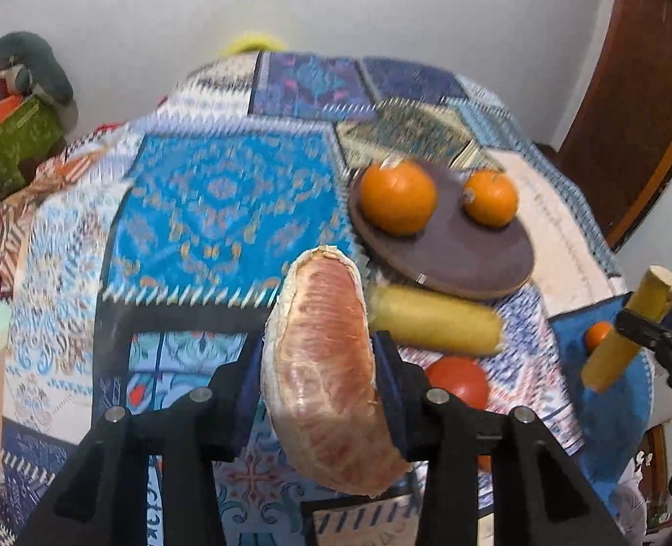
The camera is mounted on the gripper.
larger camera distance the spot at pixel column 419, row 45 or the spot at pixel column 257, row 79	the spot at pixel column 419, row 45
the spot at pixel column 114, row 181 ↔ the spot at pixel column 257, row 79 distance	11.1 in
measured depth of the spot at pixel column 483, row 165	14.6 in
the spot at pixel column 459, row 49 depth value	42.2 in
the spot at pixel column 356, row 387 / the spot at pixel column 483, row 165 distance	15.4 in
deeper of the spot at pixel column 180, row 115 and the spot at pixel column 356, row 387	the spot at pixel column 180, row 115
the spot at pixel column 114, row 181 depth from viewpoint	10.3 in
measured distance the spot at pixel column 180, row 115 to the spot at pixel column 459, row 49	55.6 in
